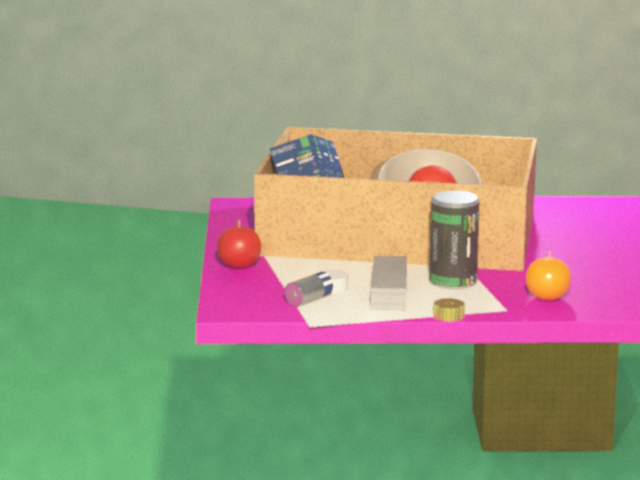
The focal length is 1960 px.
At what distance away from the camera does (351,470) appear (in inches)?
162.05

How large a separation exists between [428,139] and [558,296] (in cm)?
45.0

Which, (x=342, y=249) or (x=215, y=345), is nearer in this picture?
(x=342, y=249)

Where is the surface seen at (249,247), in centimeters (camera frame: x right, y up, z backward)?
(-9.7, -1.0, -270.6)

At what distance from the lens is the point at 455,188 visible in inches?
106.63

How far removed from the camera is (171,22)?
5646 mm

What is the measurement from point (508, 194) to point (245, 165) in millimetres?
3067

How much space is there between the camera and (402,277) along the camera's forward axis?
8.557 feet

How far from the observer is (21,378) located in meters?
4.587

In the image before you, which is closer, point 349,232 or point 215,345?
point 349,232

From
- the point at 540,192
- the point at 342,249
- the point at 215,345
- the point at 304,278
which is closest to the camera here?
the point at 304,278

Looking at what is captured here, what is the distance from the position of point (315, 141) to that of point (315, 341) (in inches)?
15.28

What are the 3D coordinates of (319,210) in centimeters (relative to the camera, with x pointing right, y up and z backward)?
(-0.1, 4.1, -275.0)

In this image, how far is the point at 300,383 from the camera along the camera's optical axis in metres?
4.564

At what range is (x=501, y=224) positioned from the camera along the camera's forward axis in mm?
2714

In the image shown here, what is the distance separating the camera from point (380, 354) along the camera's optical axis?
473.9cm

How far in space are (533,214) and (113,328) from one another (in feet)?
6.973

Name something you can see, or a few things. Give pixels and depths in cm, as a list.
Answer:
- block (389, 283): 258.6 cm
- gear (448, 309): 253.4 cm
